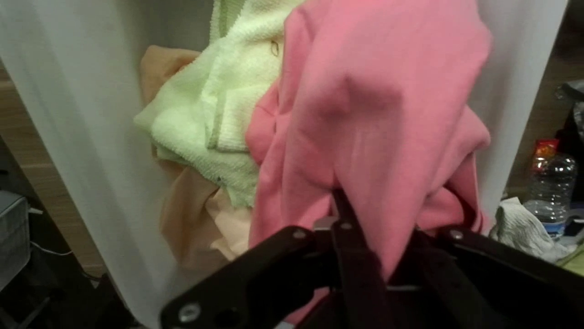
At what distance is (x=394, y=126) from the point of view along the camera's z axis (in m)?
0.115

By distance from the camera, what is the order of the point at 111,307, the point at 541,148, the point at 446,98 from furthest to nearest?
the point at 111,307 → the point at 541,148 → the point at 446,98

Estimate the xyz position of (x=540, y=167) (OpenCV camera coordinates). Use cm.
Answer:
(41.7, 0.2, 56.6)

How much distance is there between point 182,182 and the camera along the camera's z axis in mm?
282

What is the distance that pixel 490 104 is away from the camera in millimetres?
179

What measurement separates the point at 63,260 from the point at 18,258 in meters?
0.216

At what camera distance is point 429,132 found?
110 millimetres

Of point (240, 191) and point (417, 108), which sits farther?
point (240, 191)

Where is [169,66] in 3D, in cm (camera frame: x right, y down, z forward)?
(-9.4, -7.5, 25.2)

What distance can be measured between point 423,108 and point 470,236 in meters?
0.048

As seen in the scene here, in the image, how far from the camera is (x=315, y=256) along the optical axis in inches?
4.72

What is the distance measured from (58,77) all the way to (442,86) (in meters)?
0.206

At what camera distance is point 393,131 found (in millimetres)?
115

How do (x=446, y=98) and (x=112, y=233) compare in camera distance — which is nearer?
(x=446, y=98)

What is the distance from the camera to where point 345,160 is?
138 mm

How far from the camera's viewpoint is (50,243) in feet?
6.384

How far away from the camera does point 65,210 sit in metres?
0.730

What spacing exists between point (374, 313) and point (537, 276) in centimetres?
5.8

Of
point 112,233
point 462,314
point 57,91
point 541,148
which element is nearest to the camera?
point 462,314

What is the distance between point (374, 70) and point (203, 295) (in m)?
0.092

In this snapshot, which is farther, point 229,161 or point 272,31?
point 229,161

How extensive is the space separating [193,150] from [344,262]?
0.165 metres

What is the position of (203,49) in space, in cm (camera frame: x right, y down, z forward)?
(-7.0, -9.0, 25.9)
